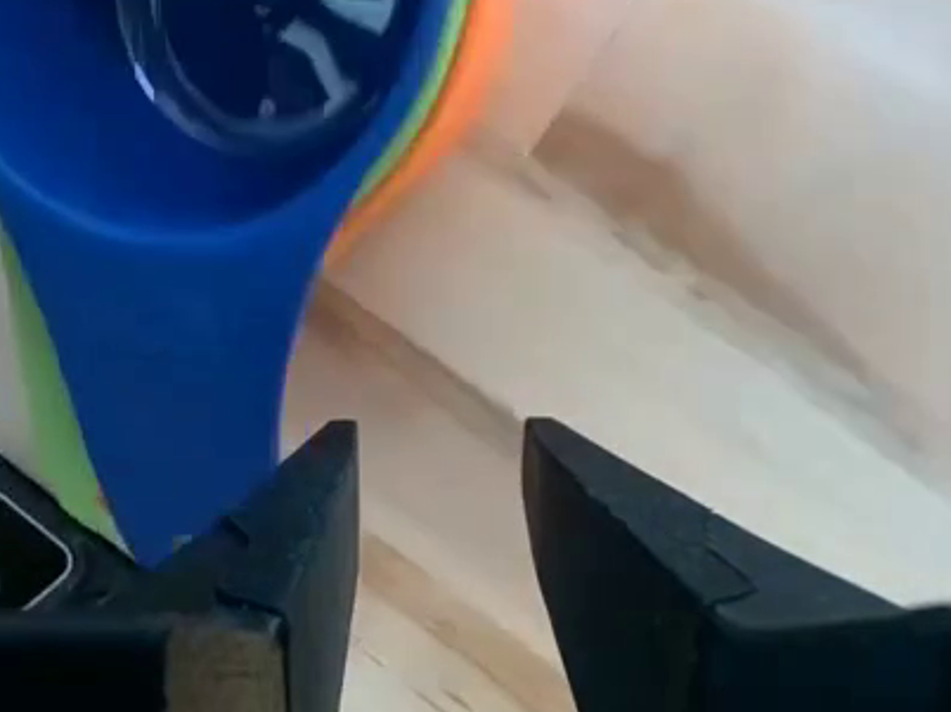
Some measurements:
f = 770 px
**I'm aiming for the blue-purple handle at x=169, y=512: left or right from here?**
left

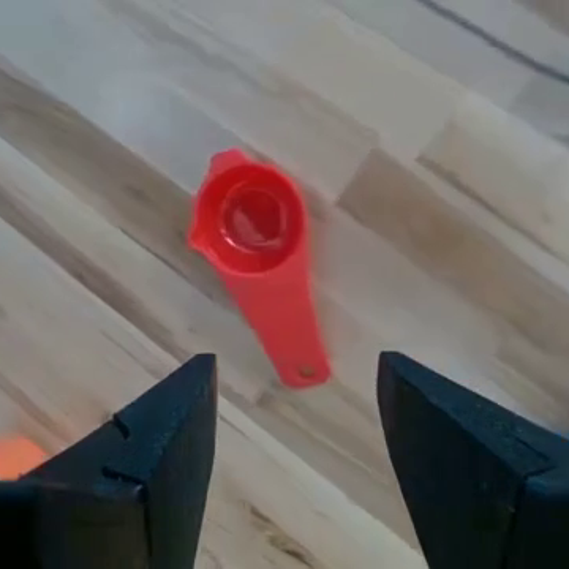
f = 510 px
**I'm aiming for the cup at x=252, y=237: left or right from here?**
left

